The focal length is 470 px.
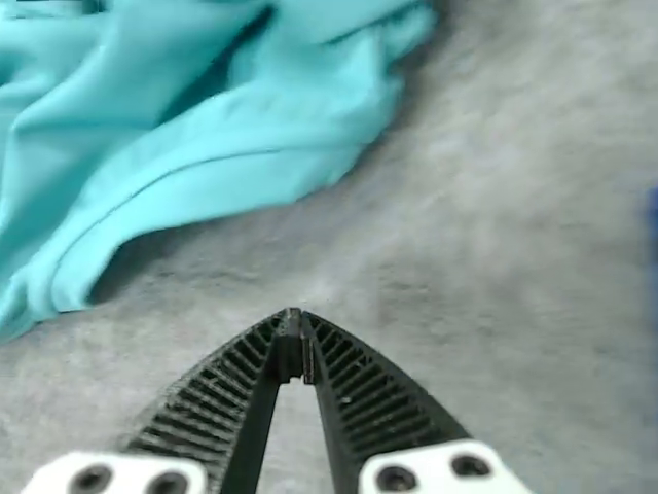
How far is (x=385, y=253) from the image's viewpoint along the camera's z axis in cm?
16.4

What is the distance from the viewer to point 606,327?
0.495 ft

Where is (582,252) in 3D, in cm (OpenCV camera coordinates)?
(8.7, 0.3, 15.5)

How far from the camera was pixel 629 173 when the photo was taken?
155mm

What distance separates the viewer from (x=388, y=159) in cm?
16.8

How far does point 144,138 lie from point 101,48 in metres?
0.028

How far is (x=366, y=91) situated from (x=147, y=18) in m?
0.069

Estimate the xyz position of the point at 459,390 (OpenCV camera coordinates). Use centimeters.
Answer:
(4.7, 4.9, 15.5)

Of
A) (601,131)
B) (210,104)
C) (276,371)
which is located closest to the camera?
(276,371)

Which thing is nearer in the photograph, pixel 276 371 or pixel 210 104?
pixel 276 371

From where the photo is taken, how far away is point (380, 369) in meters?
0.100

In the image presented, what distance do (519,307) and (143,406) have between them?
5.35 inches

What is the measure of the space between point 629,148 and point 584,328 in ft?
0.203

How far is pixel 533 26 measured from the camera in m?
0.166

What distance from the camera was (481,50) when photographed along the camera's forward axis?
167 mm

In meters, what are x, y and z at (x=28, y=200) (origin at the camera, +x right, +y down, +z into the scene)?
(-0.100, -0.015, 0.163)

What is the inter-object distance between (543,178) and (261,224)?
99 millimetres

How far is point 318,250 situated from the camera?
167 millimetres

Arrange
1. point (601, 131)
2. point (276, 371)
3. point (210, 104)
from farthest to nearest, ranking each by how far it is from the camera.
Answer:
point (601, 131) > point (210, 104) > point (276, 371)

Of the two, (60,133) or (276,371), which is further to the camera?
(60,133)

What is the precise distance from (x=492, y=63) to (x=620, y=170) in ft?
0.184

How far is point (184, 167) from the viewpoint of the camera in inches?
5.37

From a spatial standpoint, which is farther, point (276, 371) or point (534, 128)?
point (534, 128)
